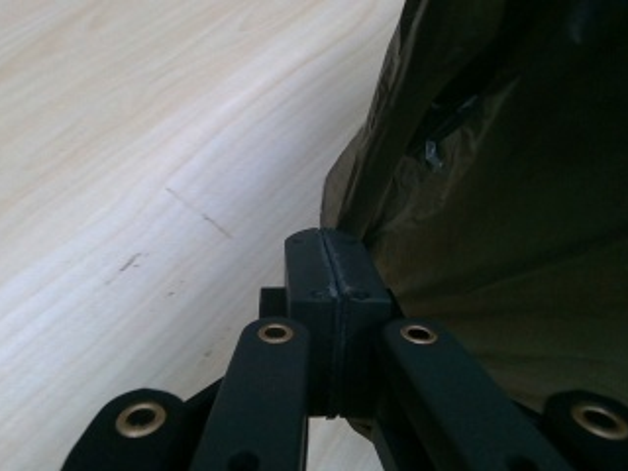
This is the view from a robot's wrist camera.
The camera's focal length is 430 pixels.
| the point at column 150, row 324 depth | 7.5 in |
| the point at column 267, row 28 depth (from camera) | 11.5 in |
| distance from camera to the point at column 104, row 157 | 8.8 in |
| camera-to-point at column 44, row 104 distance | 9.0 in |
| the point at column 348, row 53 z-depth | 11.6 in |
